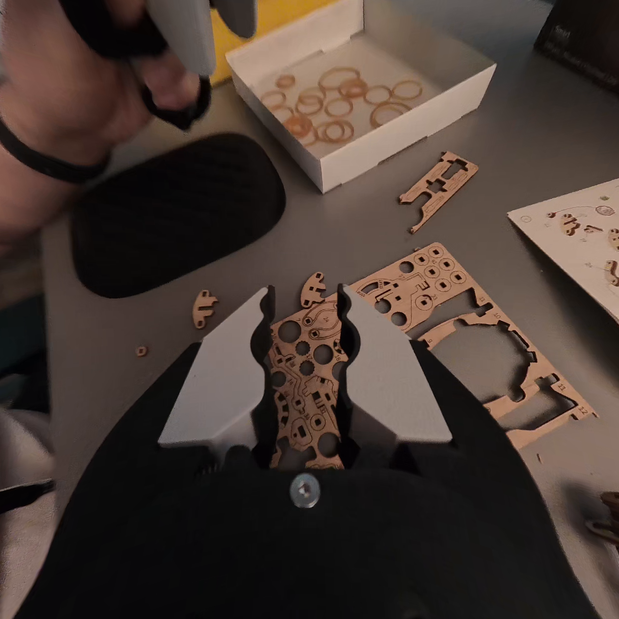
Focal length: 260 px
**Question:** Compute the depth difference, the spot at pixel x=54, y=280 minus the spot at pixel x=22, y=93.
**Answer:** ~3.6in

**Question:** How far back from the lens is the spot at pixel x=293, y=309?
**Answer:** ~7.5in

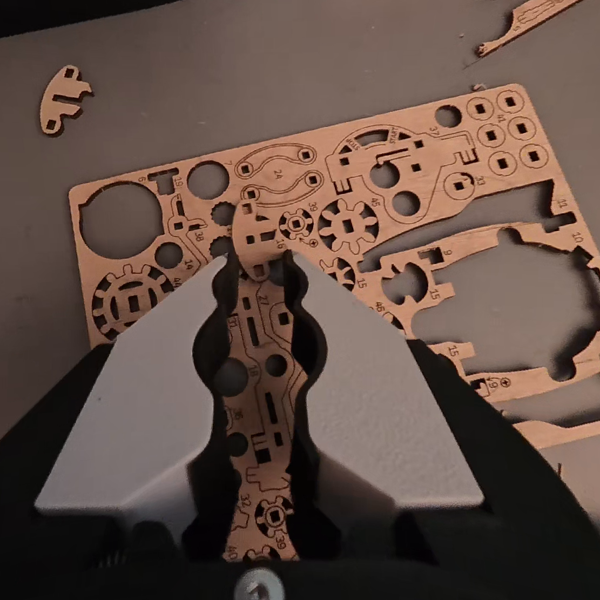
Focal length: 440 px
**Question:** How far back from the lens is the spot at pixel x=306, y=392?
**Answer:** ~3.3in

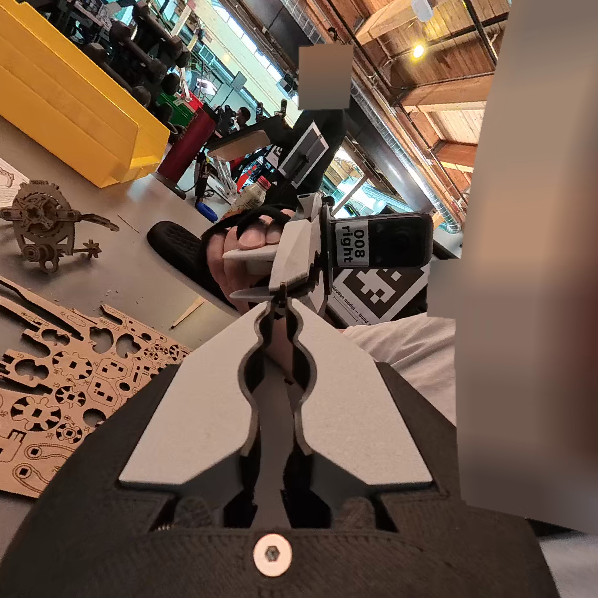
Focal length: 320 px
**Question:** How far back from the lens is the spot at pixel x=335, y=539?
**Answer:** ~1.9in

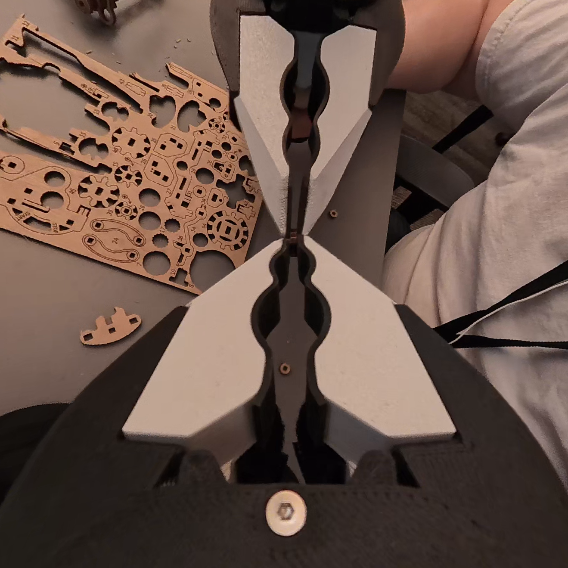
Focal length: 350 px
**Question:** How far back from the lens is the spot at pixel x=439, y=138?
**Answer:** ~63.8in

